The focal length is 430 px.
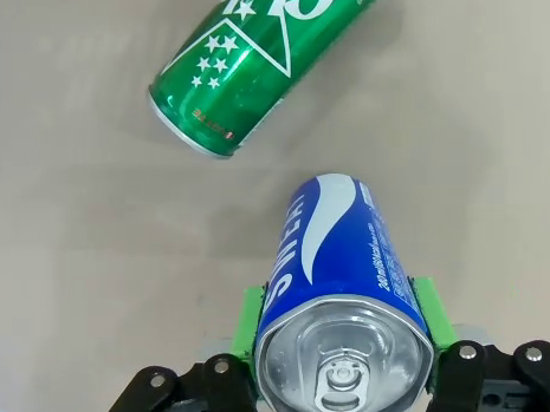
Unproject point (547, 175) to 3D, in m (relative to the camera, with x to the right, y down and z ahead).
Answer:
(0.162, -0.018, 0.220)

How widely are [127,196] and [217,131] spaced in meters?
0.093

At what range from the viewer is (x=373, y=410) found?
0.366ft

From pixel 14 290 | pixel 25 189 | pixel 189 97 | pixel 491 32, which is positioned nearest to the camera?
pixel 189 97

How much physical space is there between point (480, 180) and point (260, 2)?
155 mm

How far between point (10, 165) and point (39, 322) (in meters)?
0.118

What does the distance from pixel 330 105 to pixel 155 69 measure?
0.320 ft

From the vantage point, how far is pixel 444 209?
0.231 metres

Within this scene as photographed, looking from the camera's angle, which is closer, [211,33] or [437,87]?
[211,33]

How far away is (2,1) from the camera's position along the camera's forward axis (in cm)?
21.3

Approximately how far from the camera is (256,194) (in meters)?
0.237

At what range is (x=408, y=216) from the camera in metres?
0.234

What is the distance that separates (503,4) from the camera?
193mm

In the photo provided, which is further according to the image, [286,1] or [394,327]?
[286,1]

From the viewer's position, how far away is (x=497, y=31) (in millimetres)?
199

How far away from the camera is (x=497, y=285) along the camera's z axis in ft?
0.798

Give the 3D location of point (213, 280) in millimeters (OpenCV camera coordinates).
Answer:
(-38, 45, 255)

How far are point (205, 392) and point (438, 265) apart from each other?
0.182 m

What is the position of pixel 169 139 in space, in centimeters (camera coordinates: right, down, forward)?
(-5.9, -3.6, 23.2)

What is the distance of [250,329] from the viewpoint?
4.86 inches

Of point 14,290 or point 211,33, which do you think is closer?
point 211,33

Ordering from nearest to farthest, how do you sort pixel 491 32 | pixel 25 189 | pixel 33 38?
pixel 491 32
pixel 33 38
pixel 25 189

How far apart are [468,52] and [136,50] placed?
7.17 inches
